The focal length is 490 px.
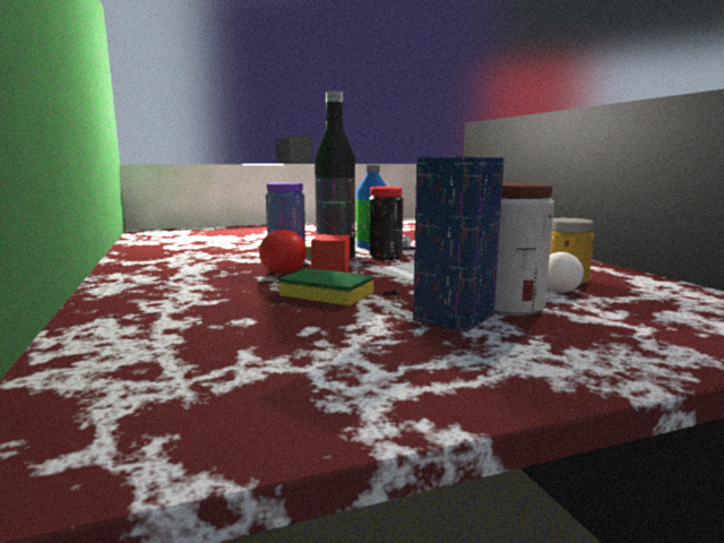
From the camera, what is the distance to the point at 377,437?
325mm

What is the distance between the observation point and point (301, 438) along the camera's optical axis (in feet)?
1.062

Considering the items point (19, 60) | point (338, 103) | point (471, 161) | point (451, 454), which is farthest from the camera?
point (338, 103)

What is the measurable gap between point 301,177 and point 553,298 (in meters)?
0.924

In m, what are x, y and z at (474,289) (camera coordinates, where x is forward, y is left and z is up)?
(0.523, -0.121, -0.019)

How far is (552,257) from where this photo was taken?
668 millimetres

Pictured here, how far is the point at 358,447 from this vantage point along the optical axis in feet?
1.029

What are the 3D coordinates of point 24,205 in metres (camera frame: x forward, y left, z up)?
(0.503, 0.350, 0.069)

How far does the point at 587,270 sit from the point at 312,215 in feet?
2.917

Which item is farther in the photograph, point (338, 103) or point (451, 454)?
point (338, 103)

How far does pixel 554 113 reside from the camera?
1.190 m

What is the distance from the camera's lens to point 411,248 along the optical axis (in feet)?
3.235

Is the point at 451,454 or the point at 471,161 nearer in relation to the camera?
the point at 451,454

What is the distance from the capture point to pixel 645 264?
983mm

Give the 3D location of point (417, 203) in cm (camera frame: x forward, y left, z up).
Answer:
(53.1, -6.1, 7.5)

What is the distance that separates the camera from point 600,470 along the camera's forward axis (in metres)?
1.137

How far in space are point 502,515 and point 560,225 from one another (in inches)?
34.43

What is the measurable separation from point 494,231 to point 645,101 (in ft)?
2.122

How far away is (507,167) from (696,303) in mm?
823

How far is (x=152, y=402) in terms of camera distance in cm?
37.2

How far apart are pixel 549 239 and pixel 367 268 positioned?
339 mm

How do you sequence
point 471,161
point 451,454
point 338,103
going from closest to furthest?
point 451,454
point 471,161
point 338,103

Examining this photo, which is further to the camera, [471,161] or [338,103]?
[338,103]
